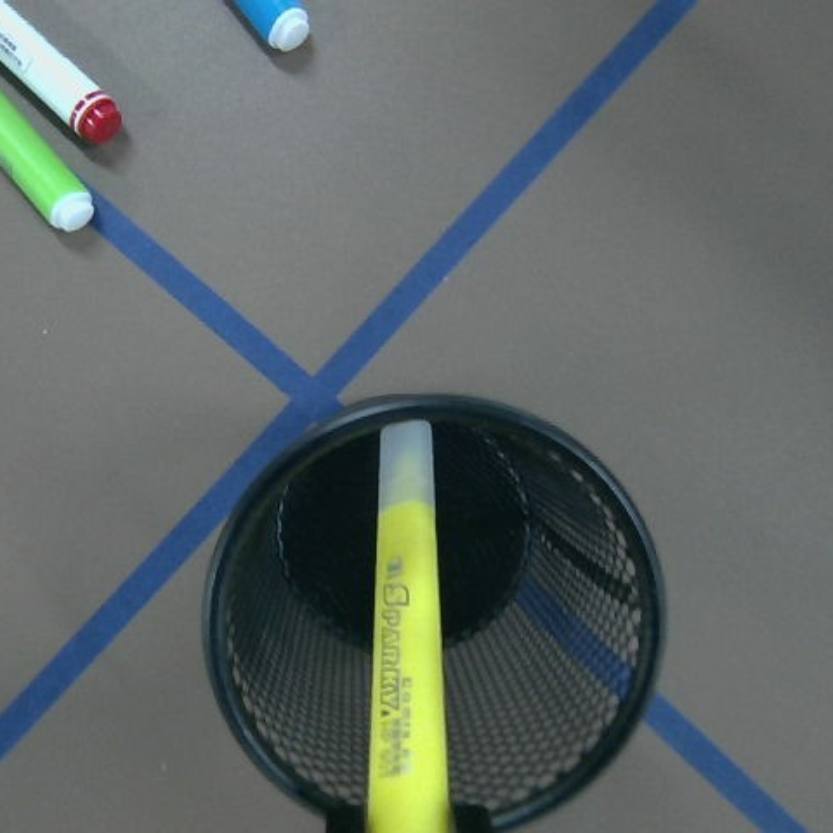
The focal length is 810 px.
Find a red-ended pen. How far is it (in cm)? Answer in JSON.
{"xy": [51, 77], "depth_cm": 25.4}
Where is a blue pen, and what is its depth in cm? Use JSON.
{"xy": [271, 26], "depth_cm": 25.6}
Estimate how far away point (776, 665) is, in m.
0.252
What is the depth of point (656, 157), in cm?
26.2
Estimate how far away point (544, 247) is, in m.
0.260
